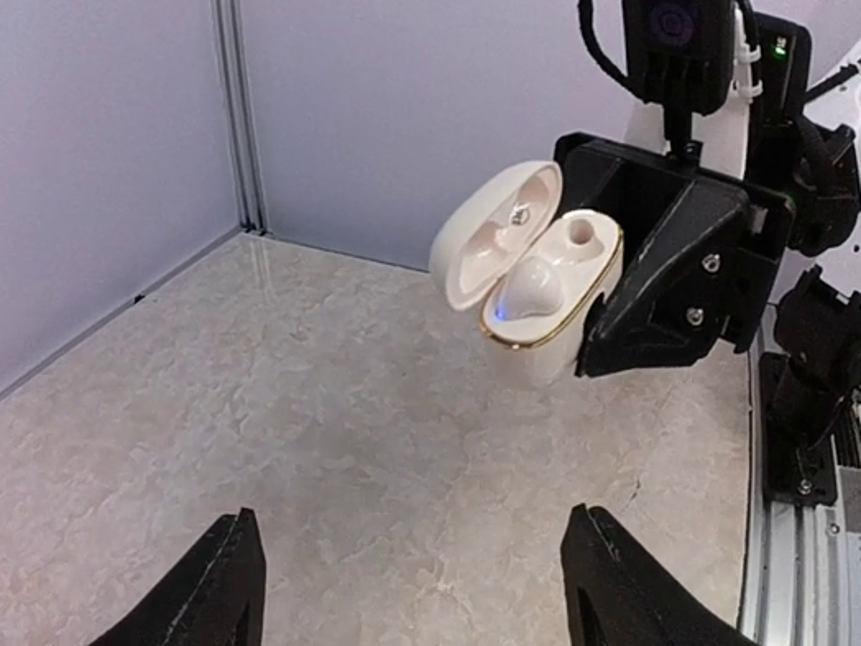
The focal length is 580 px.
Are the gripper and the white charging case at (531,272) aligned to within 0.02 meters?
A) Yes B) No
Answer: B) No
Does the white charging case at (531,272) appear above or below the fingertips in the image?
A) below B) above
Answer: B) above
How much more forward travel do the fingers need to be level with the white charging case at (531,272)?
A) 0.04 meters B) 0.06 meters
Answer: B) 0.06 meters
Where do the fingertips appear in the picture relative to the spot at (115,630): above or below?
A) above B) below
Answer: A) above
